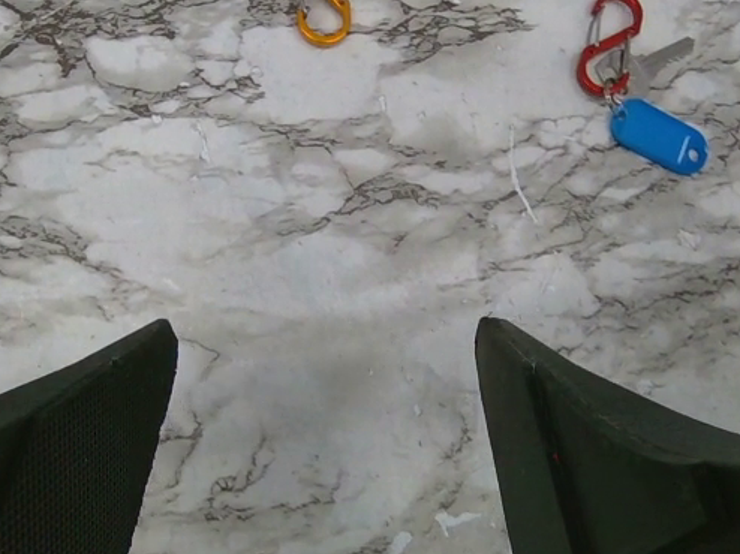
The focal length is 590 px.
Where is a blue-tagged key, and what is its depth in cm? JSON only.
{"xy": [659, 138], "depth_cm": 25.6}
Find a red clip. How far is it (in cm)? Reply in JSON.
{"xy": [596, 45], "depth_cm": 25.7}
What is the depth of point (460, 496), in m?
0.23
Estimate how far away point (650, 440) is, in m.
0.07
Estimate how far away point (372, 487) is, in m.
0.22
